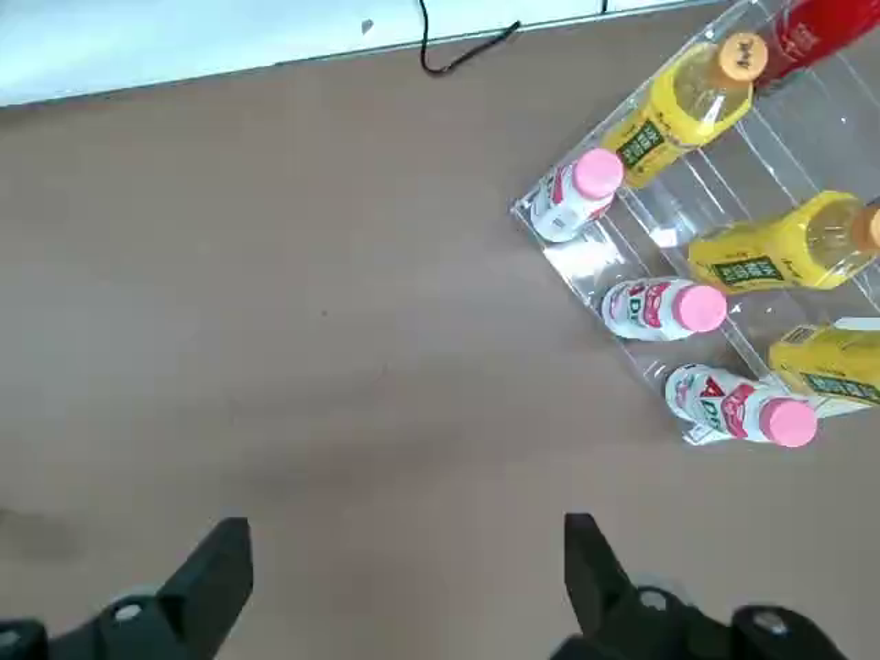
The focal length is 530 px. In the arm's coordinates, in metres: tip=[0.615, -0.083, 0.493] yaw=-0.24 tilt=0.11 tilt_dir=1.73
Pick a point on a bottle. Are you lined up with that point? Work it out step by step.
Bottle: at (657, 308)
Where the gripper would land: (453, 370)
Gap right in the picture ≈ 0.184 m
Gap up in the picture ≈ 0.070 m
Picture right, in the arm's axes = (cos(yaw), sin(yaw)) = (cos(-0.24), sin(-0.24)) = (0.971, -0.238)
Picture up, in the arm's axes = (-sin(yaw), cos(yaw)) = (0.238, 0.971)
Move = gap right × picture right + gap up × picture up = 0.184 × (0.971, -0.238) + 0.070 × (0.238, 0.971) = (0.195, 0.024) m
Goal = tip + move = (0.615, -0.083) + (0.195, 0.024) = (0.810, -0.059) m
Distance to move = √(0.195² + 0.024²) = 0.196 m
Lined up (within 0.02 m)? 0.196 ≥ 0.02, so no
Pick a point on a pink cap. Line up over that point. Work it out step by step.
Pink cap: at (787, 420)
Where the gripper would land: (453, 370)
Gap right in the picture ≈ 0.276 m
Gap up in the picture ≈ -0.023 m
Picture right, in the arm's axes = (cos(yaw), sin(yaw)) = (cos(-0.24), sin(-0.24)) = (0.971, -0.238)
Picture up, in the arm's axes = (-sin(yaw), cos(yaw)) = (0.238, 0.971)
Move = gap right × picture right + gap up × picture up = 0.276 × (0.971, -0.238) + (-0.023) × (0.238, 0.971) = (0.263, -0.088) m
Goal = tip + move = (0.615, -0.083) + (0.263, -0.088) = (0.878, -0.171) m
Distance to move = √(0.263² + (-0.088)²) = 0.277 m
Lined up before the move (within 0.02 m)? 0.277 ≥ 0.02, so no
